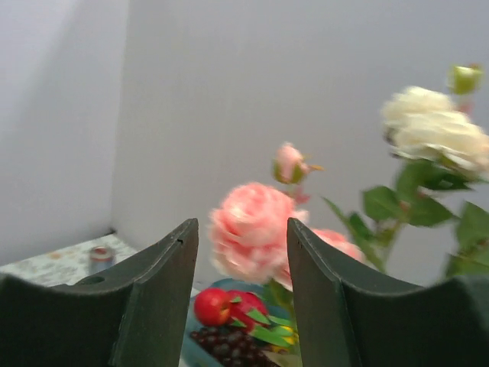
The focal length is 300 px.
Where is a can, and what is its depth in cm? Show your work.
Position in the image: (101, 255)
Edges: (89, 260), (114, 260)
Span in pixels = 114 - 89 = 25 px
True span: about 5.0 cm
Distance = focal length * true span / span in pixels = 300 * 5.0 / 25 = 60.0 cm
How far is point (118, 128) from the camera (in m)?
0.924
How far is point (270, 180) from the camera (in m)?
0.684
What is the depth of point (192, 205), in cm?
80.8
